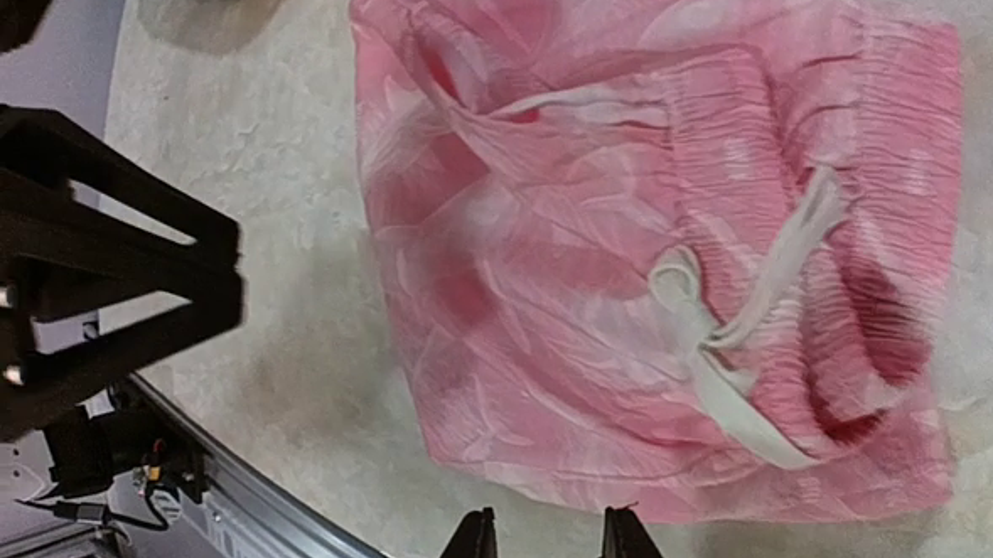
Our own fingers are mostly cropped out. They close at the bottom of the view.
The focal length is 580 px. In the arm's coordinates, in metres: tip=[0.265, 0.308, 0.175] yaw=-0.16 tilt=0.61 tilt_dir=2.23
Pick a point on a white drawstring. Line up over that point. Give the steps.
White drawstring: at (720, 385)
Going straight down, the gripper lands at: (687, 383)
Gap right in the image ≈ 0.012 m
Gap up in the image ≈ 0.001 m
Image right, in the arm's axes = (cos(yaw), sin(yaw)) = (cos(-0.16), sin(-0.16)) = (0.987, -0.159)
Image up, in the arm's axes = (-sin(yaw), cos(yaw)) = (0.159, 0.987)
Move = gap right · image right + gap up · image up = 0.012 · (0.987, -0.159) + 0.001 · (0.159, 0.987) = (0.012, -0.001) m
Target = tip + move = (0.265, 0.308) + (0.012, -0.001) = (0.277, 0.307) m
Length of the move = √(0.012² + (-0.001)²) = 0.012 m
Lined up before moving (within 0.02 m)? 0.012 < 0.02, so yes
